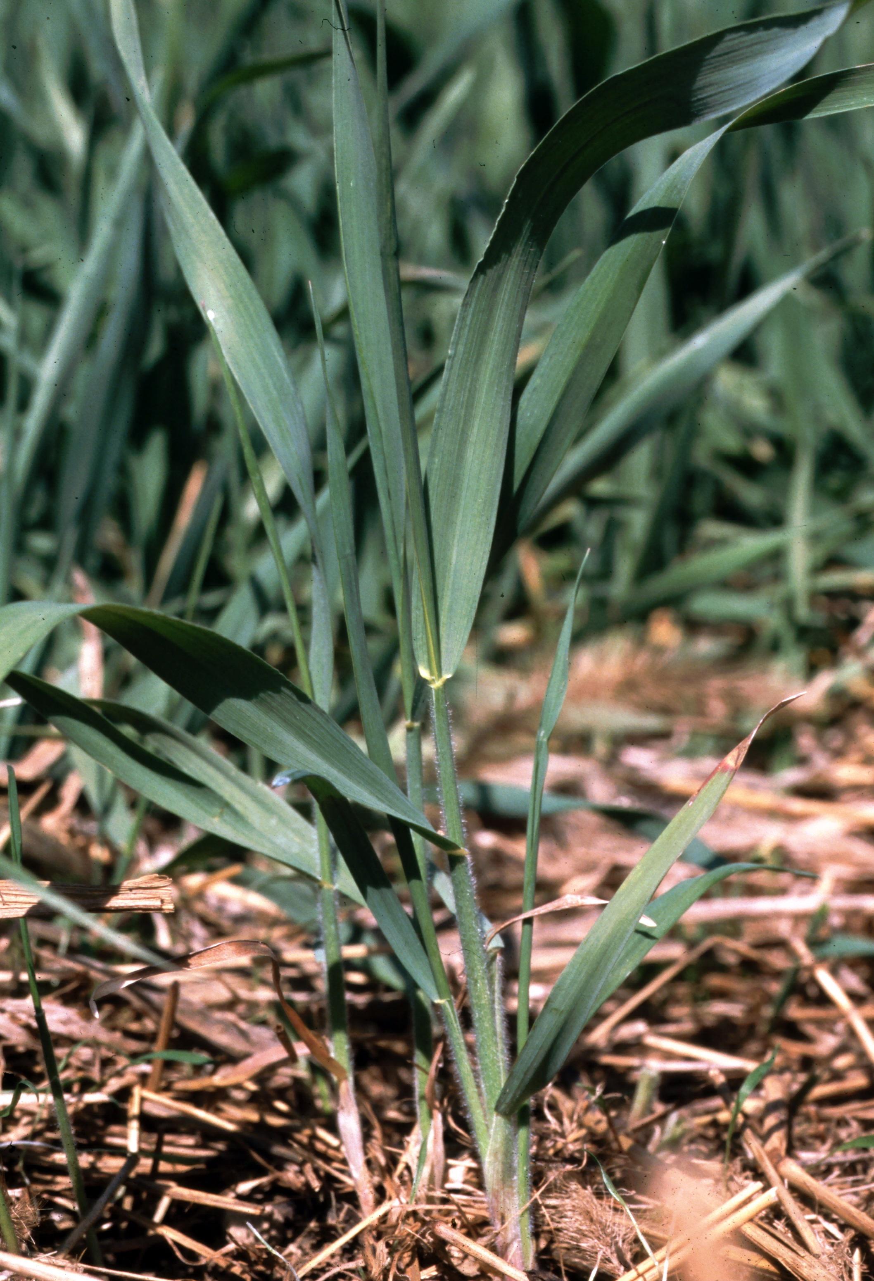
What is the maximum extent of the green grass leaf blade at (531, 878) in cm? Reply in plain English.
I'd guess 13.5 cm.
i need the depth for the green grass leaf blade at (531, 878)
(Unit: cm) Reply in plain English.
Close to 31.8 cm.
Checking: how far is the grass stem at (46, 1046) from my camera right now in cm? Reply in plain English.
Depth: 32.0 cm.
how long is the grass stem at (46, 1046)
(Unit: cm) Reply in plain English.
around 9.8 cm
